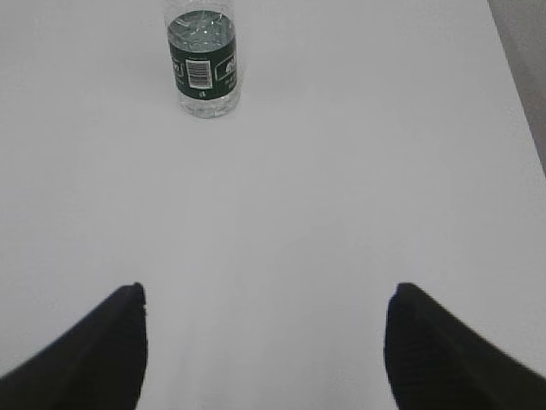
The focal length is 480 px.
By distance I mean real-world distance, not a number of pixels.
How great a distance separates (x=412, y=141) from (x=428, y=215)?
87 millimetres

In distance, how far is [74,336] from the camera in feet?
0.297

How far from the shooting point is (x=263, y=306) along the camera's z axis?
1.188 feet

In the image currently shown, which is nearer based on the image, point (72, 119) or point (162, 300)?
point (162, 300)

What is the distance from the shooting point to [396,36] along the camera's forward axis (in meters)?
0.561

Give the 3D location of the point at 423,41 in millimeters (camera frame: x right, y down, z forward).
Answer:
(173, -187, 556)

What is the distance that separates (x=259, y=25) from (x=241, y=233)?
29.0 cm

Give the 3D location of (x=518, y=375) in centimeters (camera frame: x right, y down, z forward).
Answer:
(4.0, 2.7, 7.9)

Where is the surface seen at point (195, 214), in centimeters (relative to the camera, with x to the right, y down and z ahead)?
(-6.6, 0.8, 41.0)

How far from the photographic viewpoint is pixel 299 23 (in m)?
0.571

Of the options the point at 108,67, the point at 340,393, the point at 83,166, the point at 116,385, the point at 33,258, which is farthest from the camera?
the point at 108,67

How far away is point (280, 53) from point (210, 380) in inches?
14.18

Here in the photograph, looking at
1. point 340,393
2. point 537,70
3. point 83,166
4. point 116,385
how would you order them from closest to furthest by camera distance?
point 116,385 → point 340,393 → point 83,166 → point 537,70

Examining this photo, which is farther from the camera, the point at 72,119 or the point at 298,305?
the point at 72,119

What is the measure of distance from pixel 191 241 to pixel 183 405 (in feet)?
0.413

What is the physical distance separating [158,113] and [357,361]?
29.9 centimetres

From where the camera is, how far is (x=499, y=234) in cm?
40.4

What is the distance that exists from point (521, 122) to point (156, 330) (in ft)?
1.295

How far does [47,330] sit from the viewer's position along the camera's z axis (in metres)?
0.348

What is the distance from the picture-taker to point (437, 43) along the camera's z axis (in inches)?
21.85

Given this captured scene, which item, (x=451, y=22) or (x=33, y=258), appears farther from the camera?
(x=451, y=22)

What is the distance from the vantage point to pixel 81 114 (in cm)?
47.4

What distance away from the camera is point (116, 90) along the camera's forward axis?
0.495 metres
